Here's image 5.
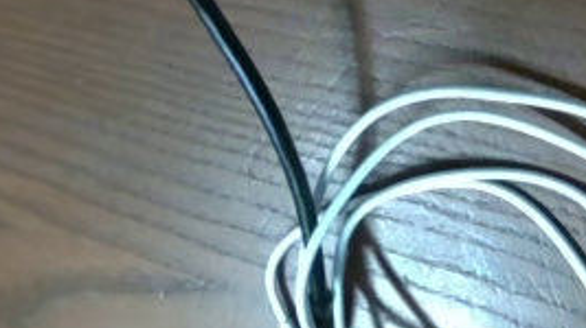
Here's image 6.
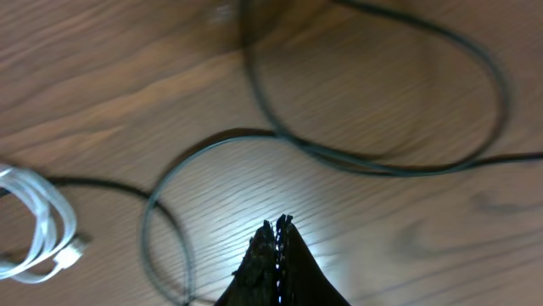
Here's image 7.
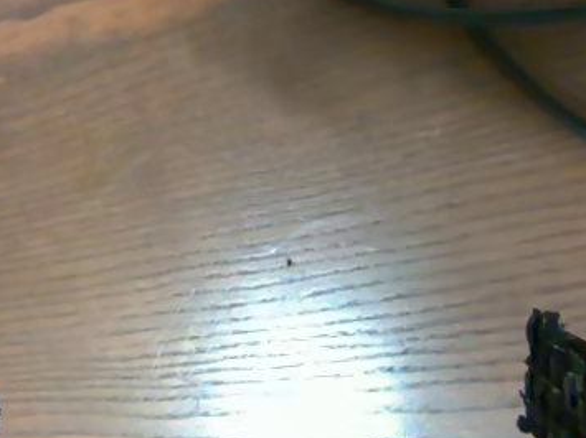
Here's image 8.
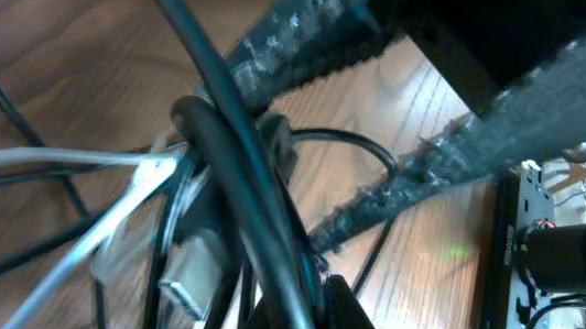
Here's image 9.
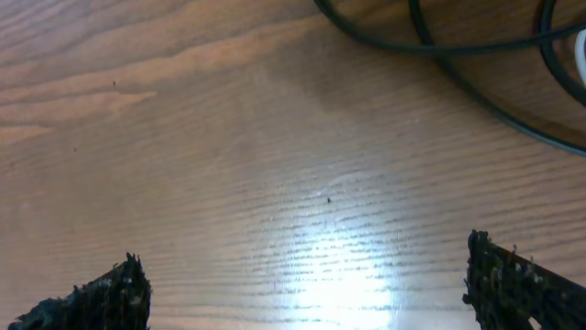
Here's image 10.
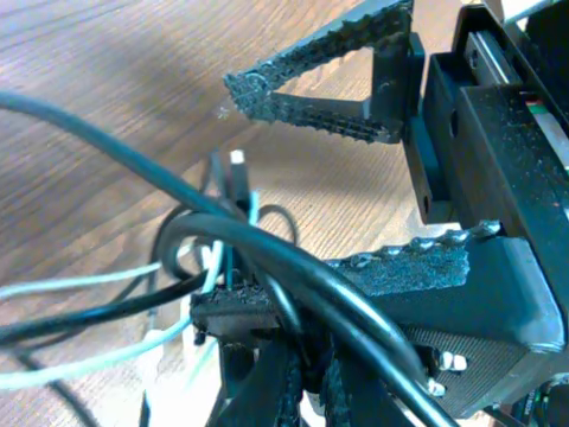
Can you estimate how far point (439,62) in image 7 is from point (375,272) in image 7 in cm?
Straight line: 7.2 cm.
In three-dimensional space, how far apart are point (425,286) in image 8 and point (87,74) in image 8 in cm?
About 30.2 cm, straight-line.
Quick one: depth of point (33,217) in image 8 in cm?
About 18.6 cm.
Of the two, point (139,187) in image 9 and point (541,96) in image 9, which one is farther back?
Looks like point (139,187) in image 9.
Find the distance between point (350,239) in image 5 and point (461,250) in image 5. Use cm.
Around 3.1 cm.
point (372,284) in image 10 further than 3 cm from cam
yes
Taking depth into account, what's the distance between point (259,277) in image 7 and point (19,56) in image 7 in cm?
Roughly 12.8 cm.
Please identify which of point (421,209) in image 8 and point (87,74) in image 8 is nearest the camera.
Point (87,74) in image 8, it seems.
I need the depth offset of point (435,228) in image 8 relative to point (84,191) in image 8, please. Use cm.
It's 13.6 cm farther away.
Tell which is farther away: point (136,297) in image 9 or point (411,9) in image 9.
The farther one is point (411,9) in image 9.
